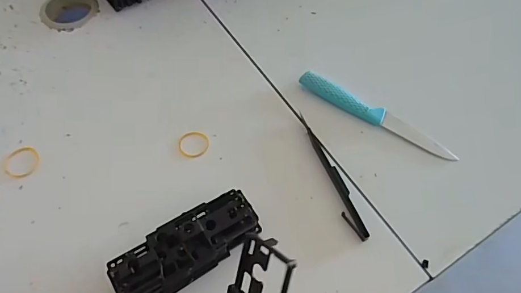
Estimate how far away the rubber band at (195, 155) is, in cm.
42.3
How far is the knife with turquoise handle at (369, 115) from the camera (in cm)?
44.1
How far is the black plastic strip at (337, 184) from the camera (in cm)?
40.5
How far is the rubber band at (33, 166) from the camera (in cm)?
40.5
